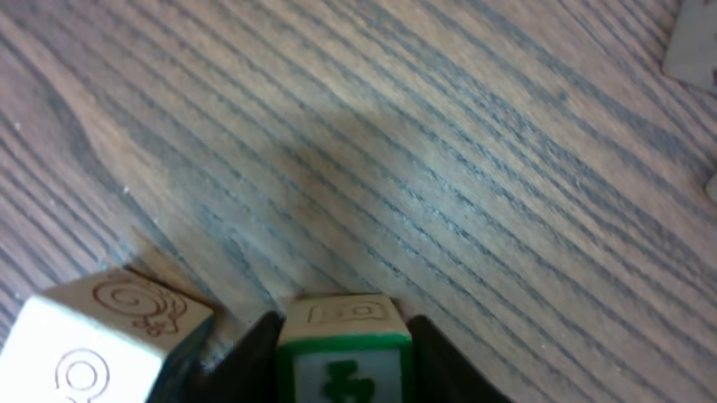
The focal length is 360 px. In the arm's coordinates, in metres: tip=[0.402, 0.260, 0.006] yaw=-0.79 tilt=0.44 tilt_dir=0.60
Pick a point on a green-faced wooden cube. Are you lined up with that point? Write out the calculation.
Green-faced wooden cube: pixel (341, 329)
Where the gripper would land: (354, 333)
Error right in the image ≈ -0.004 m
Error up in the image ≈ 0.007 m
Image right, in the arm's axes = (cos(yaw), sin(yaw)) = (cos(-0.79), sin(-0.79)) = (0.704, -0.710)
Image up, in the arm's axes = (-sin(yaw), cos(yaw)) = (0.710, 0.704)
Move = error right * image right + error up * image up = -0.004 * (0.704, -0.710) + 0.007 * (0.710, 0.704) = (0.002, 0.008) m
Goal = tip + move = (0.402, 0.260) + (0.002, 0.008) = (0.404, 0.268) m
Length of the move = sqrt(0.002^2 + 0.008^2) = 0.008 m
Lined up (within 0.02 m)? 0.008 < 0.02, so yes
